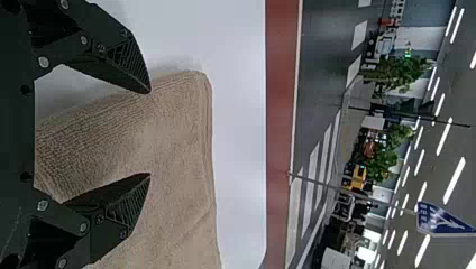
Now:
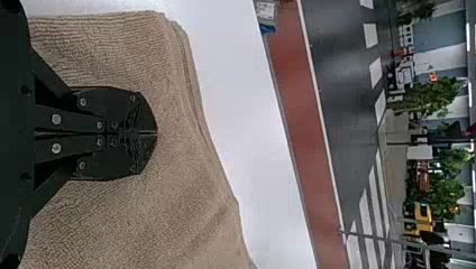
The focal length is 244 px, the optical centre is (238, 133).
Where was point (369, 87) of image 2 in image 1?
[348, 50]
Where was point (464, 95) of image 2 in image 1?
[426, 78]
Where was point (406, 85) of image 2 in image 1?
[382, 56]
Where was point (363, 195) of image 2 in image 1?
[316, 147]
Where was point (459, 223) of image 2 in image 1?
[384, 187]
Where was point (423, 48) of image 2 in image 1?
[409, 23]
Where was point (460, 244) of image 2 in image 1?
[379, 203]
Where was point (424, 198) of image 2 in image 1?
[364, 162]
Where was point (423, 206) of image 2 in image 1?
[362, 168]
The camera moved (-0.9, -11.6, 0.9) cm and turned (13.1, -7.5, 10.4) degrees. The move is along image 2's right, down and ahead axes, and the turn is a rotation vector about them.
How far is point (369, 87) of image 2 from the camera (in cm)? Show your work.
In image 1: (348, 50)
Lens distortion: small
With the camera's turn undone = (348, 50) rotated by (-13.1, 7.5, -10.4) degrees = (368, 84)
Shift in y = 84 - 87 = -3 px, too small to triangulate
Estimated depth ≈ 554.4 cm
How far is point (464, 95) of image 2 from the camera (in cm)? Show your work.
In image 1: (426, 78)
Lens distortion: small
With the camera's turn undone = (426, 78) rotated by (-13.1, 7.5, -10.4) degrees = (463, 93)
Shift in y = 93 - 95 = -2 px, too small to triangulate
Estimated depth ≈ 1040.0 cm
